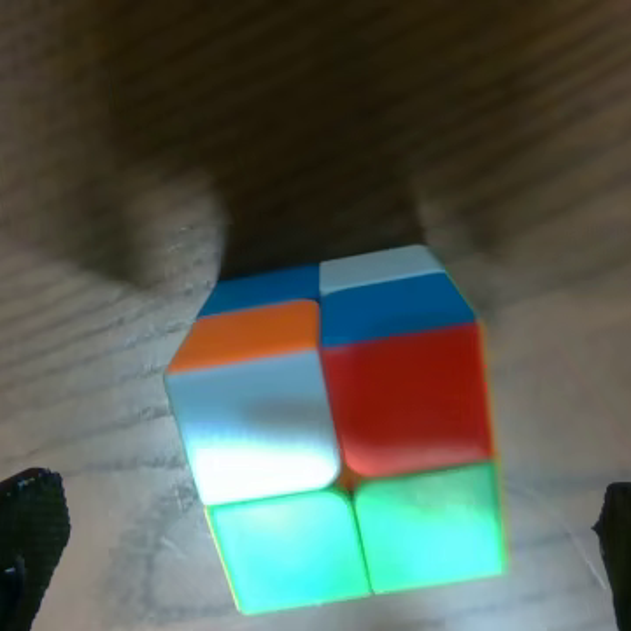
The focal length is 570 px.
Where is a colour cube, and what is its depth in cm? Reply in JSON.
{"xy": [326, 391], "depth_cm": 8.7}
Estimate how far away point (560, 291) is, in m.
0.135
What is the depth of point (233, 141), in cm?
12.3
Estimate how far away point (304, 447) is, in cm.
9.0
